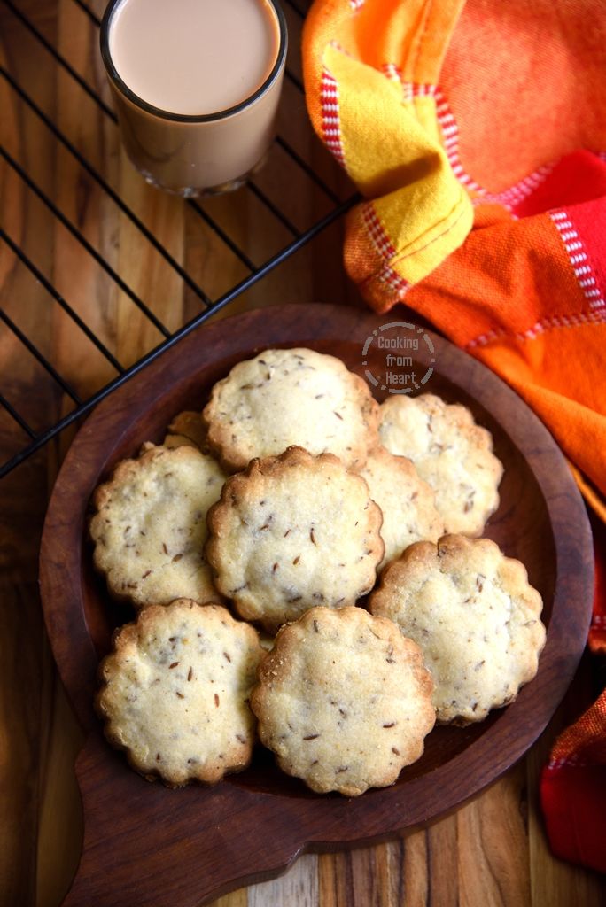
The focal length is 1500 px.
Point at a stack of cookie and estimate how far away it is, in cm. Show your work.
Pixel: (304, 581)
Edge pixels: (97, 701), (500, 473)
Size in pixels = sqrt((500 - 97)^2 + (701 - 473)^2) = 463 px
Physical size: about 14.5 cm
Distance from the camera = focal length * physical size / size in pixels = 1500 * 14.5 / 463 = 47.0 cm
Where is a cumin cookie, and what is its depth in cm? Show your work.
Pixel: (343, 701)
Edge pixels: (314, 608), (372, 786)
Size in pixels = sqrt((372 - 314)^2 + (786 - 608)^2) = 187 px
Physical size: about 5.7 cm
Distance from the camera = focal length * physical size / size in pixels = 1500 * 5.7 / 187 = 45.7 cm
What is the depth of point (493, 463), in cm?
50.7
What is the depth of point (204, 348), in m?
0.507
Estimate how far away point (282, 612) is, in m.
0.470
